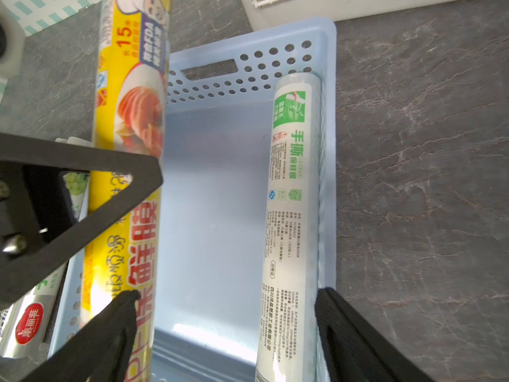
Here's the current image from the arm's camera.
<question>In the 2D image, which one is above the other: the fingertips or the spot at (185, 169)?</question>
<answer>In the 2D image, the spot at (185, 169) is above the fingertips.</answer>
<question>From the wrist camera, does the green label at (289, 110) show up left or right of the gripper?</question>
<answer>Hmm, right.</answer>
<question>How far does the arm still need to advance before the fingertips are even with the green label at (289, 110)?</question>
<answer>Something like 0.16 metres.</answer>
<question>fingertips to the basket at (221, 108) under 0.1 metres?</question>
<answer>No</answer>
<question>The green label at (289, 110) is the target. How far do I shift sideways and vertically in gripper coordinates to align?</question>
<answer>It's 0.06 metres right and 0.06 metres up.</answer>
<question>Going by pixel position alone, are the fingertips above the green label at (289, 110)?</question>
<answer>No.</answer>
